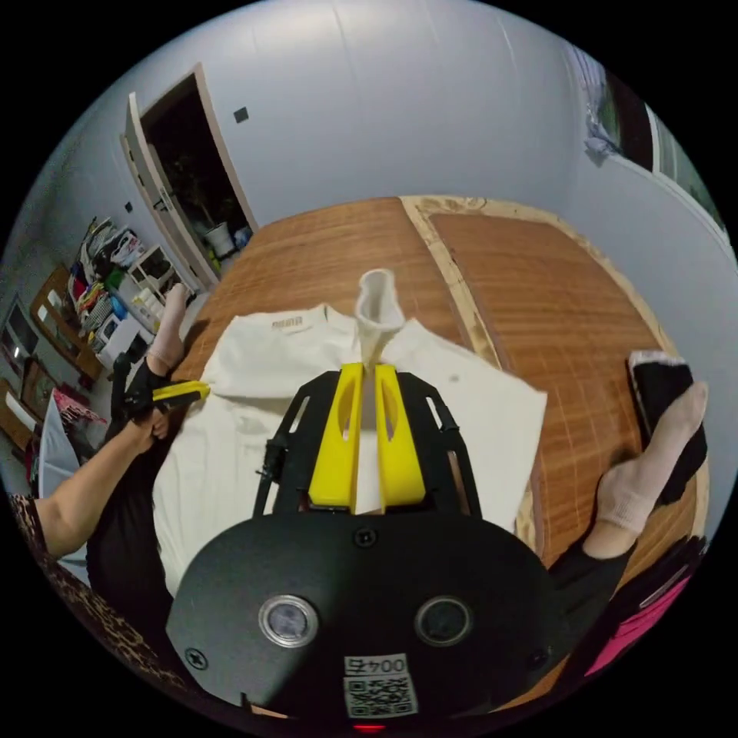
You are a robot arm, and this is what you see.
pixel (492, 238) distance from pixel (239, 314) (cm): 94.1
closer one (pixel (492, 238), pixel (480, 305)): pixel (480, 305)
distance between pixel (480, 305) and pixel (252, 460) (cm): 59.7
camera-to-pixel (252, 460) distance (cm): 34.8
pixel (194, 362) depth from viewpoint (cm): 51.6
measured depth of pixel (433, 299) (cm): 49.3
